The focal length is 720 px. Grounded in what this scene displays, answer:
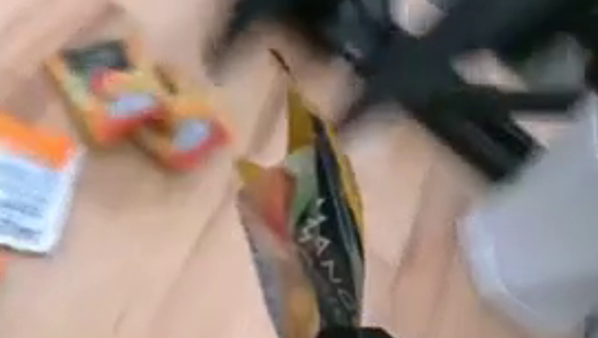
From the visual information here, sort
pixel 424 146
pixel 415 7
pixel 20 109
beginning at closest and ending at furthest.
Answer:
pixel 20 109, pixel 424 146, pixel 415 7

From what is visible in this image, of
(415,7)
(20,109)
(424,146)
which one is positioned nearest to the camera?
(20,109)

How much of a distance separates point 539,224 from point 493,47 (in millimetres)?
373

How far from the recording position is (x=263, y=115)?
1.740 ft

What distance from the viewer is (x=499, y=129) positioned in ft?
2.18

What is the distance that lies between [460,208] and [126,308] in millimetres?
320

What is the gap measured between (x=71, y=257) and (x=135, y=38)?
0.590 feet

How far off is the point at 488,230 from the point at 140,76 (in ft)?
0.95

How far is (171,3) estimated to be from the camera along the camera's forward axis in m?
0.54

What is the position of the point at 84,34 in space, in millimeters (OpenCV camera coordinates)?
(-141, -88, 478)

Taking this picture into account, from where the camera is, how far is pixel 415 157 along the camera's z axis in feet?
1.99

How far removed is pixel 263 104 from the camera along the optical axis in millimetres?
537

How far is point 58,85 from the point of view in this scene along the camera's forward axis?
443mm

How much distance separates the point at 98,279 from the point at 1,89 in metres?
0.13

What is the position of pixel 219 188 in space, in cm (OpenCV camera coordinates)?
(-5.2, 1.4, 46.9)

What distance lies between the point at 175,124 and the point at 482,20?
32.6cm

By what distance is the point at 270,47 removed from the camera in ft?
1.86

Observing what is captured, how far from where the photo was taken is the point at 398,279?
514mm

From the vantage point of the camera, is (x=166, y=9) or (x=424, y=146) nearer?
(x=166, y=9)

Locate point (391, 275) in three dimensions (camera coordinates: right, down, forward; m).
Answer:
(0.067, 0.077, 0.514)

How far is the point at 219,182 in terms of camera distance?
47.2 centimetres

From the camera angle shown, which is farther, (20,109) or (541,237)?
(541,237)
